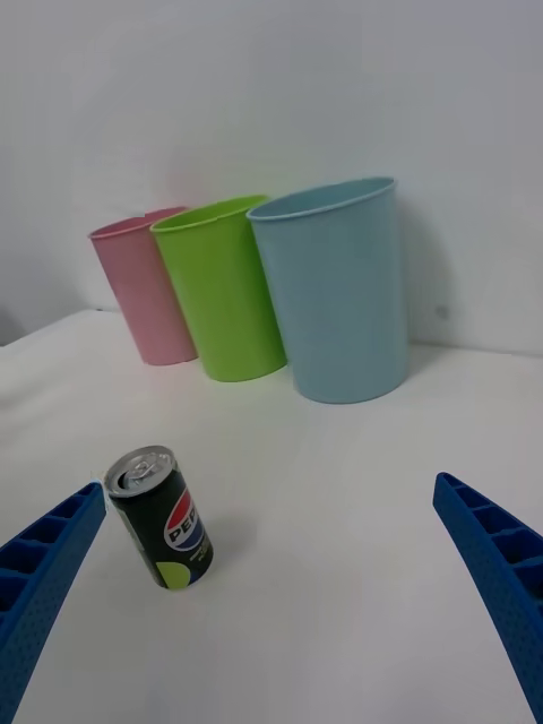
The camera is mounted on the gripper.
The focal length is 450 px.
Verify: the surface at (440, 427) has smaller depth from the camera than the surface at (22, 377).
yes
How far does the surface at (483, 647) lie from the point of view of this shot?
roughly 10.3 in
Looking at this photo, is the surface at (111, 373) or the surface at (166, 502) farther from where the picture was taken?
the surface at (111, 373)
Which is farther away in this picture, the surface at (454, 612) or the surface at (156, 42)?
the surface at (156, 42)
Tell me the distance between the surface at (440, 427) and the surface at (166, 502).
roughly 11.1 in
